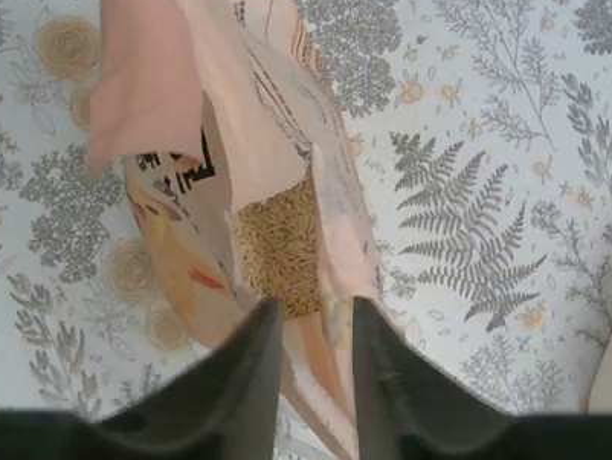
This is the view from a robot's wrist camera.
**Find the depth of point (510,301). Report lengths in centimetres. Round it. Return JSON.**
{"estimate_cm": 43}

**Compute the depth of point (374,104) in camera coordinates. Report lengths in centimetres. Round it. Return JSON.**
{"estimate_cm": 41}

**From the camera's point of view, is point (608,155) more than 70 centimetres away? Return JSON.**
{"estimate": false}

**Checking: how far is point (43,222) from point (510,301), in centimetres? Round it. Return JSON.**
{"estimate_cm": 32}

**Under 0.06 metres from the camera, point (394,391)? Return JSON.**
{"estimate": false}

